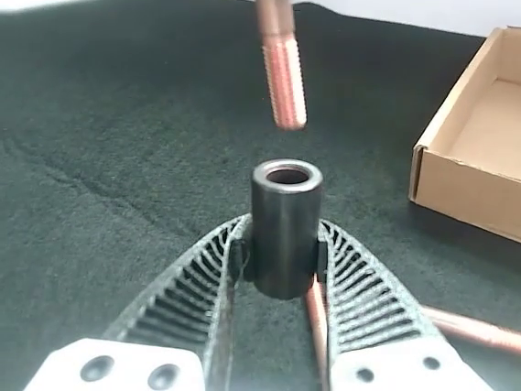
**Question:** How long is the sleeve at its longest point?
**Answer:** about 40 millimeters

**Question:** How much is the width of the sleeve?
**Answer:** about 18 millimeters

